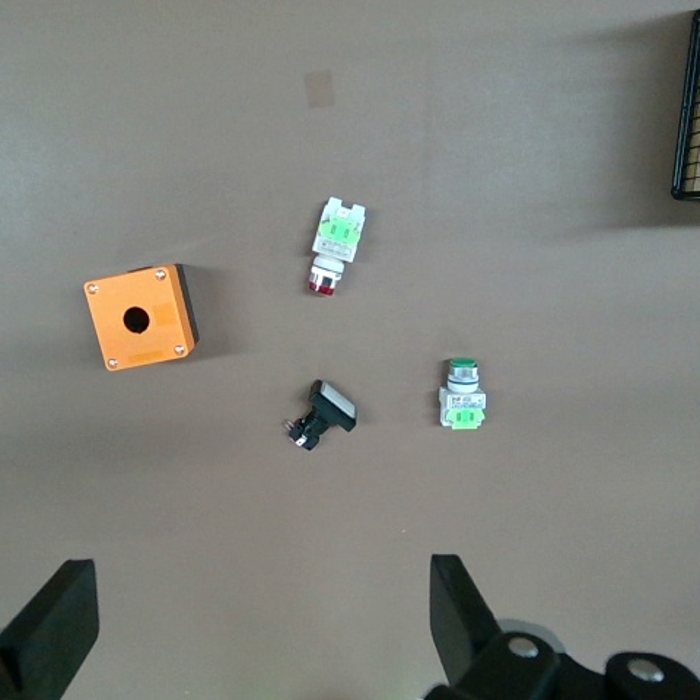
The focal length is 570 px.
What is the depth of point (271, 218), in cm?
51.1
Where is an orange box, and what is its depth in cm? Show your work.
Position in the image: (142, 306)
Edge pixels: (96, 328), (189, 307)
Size in the image = sqrt((189 - 96)^2 + (328 - 307)^2) = 95 px
Real size ≈ 7.9 cm
Depth = focal length * real size / size in the image = 570 * 7.9 / 95 = 47.4 cm
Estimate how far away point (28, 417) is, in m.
0.549
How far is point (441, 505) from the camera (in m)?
0.578
